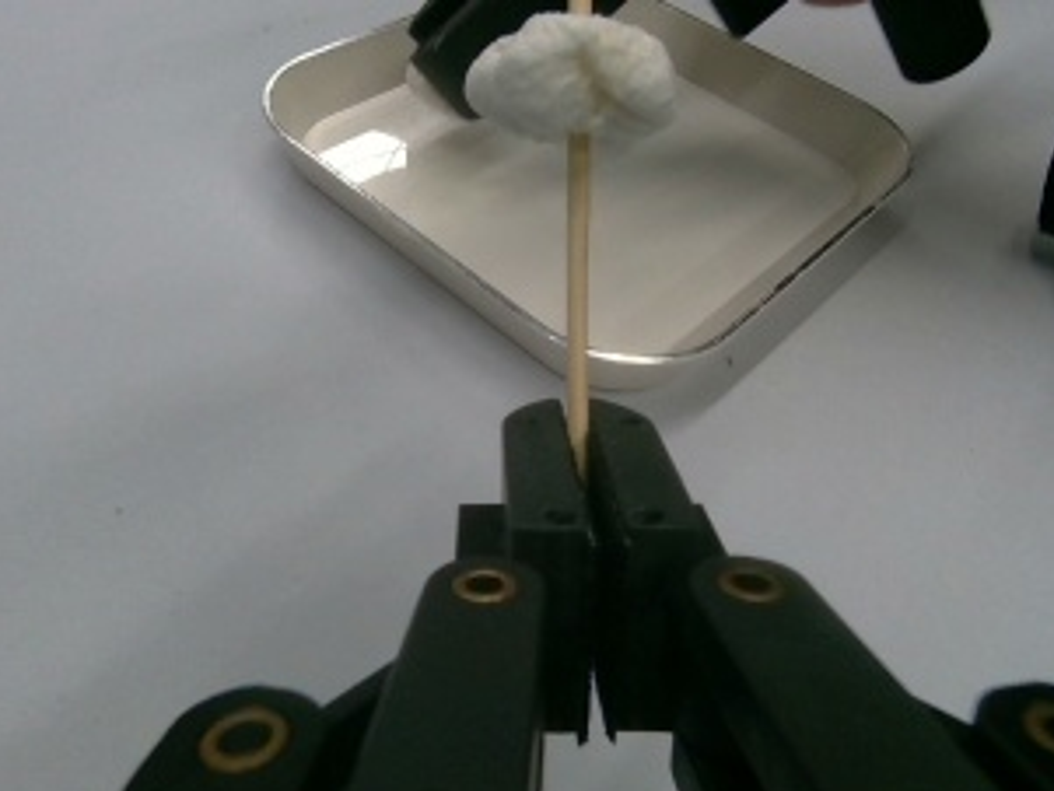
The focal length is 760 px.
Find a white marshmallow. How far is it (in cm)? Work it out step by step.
Location: (576, 78)
Endpoints: (467, 77), (674, 77)
Apparent size = 674 − 467 = 207 px
True size ≈ 2.6 cm
Depth = focal length × true size ÷ apparent size = 760 × 2.6 ÷ 207 = 9.5 cm
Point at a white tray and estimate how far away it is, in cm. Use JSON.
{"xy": [733, 194], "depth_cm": 22.9}
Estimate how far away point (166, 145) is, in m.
0.223
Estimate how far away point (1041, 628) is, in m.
0.153
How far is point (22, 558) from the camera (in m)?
0.143
